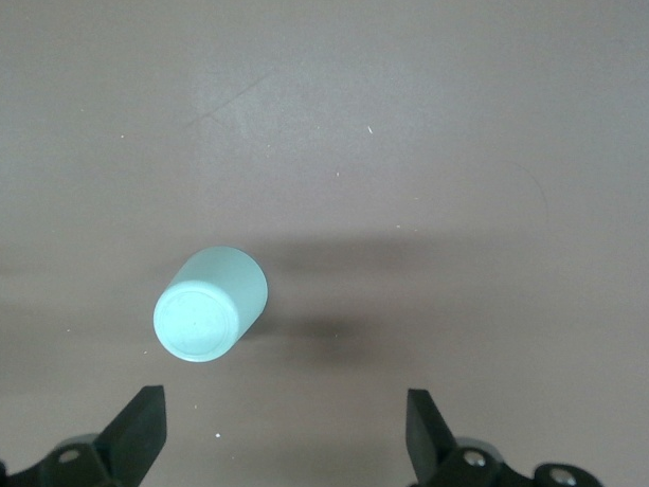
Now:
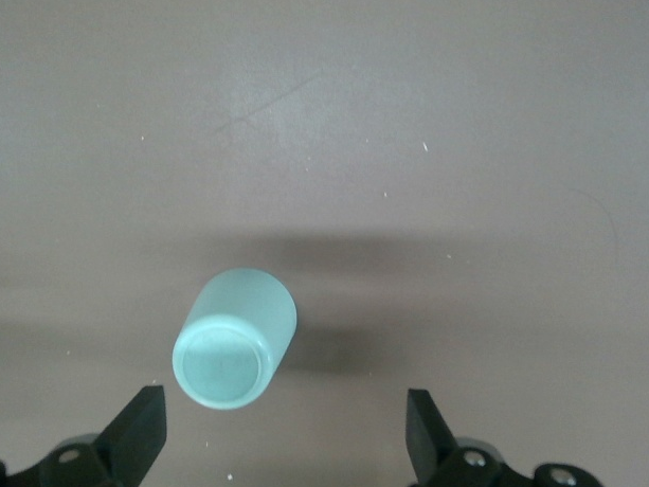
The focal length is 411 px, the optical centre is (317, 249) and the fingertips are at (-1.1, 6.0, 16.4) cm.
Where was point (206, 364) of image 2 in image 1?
[181, 322]
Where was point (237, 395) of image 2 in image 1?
[208, 349]
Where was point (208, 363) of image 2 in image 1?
[182, 321]
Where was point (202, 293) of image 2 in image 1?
[183, 268]
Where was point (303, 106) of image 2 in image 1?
[260, 100]
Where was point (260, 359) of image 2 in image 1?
[228, 319]
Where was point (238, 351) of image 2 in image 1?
[208, 311]
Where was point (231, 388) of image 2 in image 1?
[203, 343]
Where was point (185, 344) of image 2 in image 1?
[163, 305]
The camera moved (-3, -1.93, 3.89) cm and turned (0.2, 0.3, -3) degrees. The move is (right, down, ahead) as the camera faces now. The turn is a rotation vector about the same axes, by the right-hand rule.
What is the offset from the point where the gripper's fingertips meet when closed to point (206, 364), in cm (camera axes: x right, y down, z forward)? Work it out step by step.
Same point in image 1: (181, 322)
Lens distortion: small
With the camera's turn undone = (181, 322) rotated by (-0.2, -0.3, 3) degrees = (175, 316)
Parallax in y = 316 - 364 = -48 px
Pixels from centre = 316 - 249 = 67 px
Depth = (focal length * move down - pixels from centre * move ahead) / parallax = (411 * (-1.93) - 67 * 3.89) / (-48) = (-793.23 - 260.63) / (-48) = -1053.86 / (-48) = 22.0 cm
Right of the camera = (x - centre x) * depth / focal length = (206 - 317) * 22.0 / 411 = -5.9 cm
Down from the camera = (y - centre y) * depth / focal length = (364 - 249) * 22.0 / 411 = 6.2 cm
Offset = (right, down, depth) - fingertips = (-5.9, 6.2, 22.0) - (-1.1, 6.0, 16.4) = (-4.8, 0.2, 5.6) cm
Between the fingers? no
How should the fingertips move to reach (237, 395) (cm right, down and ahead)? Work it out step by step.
Same point in image 1: (208, 349)
Lens distortion: small
With the camera's turn undone = (208, 349) rotated by (-0.2, -0.3, 3) degrees = (200, 345)
Parallax in y = 345 - 395 = -50 px
Pixels from centre = 345 - 249 = 96 px
Depth = (focal length * move down - pixels from centre * move ahead) / parallax = (411 * (-1.93) - 96 * 3.89) / (-50) = (-793.23 - 373.44) / (-50) = -1166.67 / (-50) = 23.3 cm
Right of the camera = (x - centre x) * depth / focal length = (237 - 317) * 23.3 / 411 = -4.5 cm
Down from the camera = (y - centre y) * depth / focal length = (395 - 249) * 23.3 / 411 = 8.3 cm
Offset = (right, down, depth) - fingertips = (-4.5, 8.3, 23.3) - (-1.1, 6.0, 16.4) = (-3.4, 2.3, 6.9) cm
Between the fingers? no
